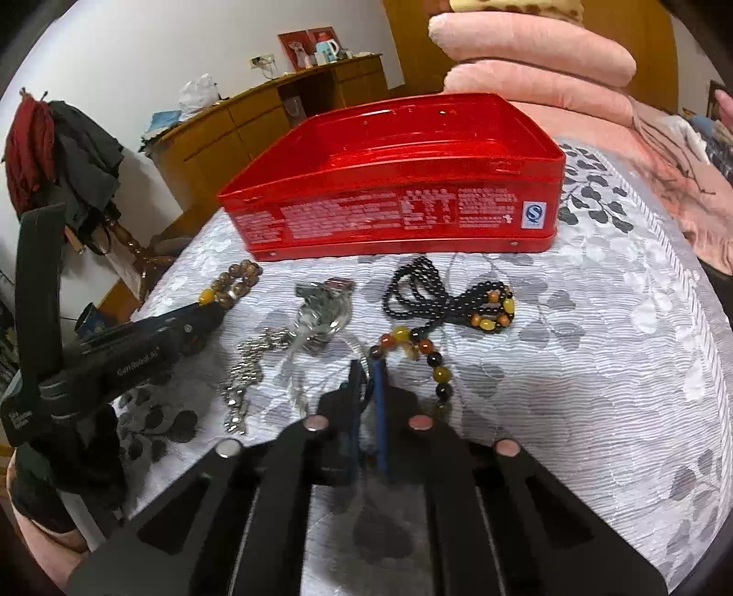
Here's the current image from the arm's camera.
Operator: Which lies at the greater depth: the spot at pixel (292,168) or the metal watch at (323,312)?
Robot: the spot at pixel (292,168)
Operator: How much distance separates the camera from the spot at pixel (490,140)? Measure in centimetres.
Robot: 29.5 centimetres
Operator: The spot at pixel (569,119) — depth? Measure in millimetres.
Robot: 491 millimetres
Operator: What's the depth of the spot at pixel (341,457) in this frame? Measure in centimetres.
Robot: 7.0 centimetres
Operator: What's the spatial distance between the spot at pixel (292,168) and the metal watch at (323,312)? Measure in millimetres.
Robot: 208 millimetres
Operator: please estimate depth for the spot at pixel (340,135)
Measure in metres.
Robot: 0.337 metres
